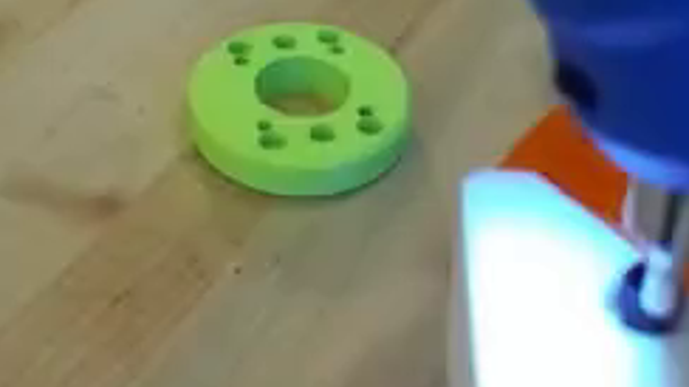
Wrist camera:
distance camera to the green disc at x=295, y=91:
43 centimeters
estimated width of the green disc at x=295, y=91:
8 centimeters
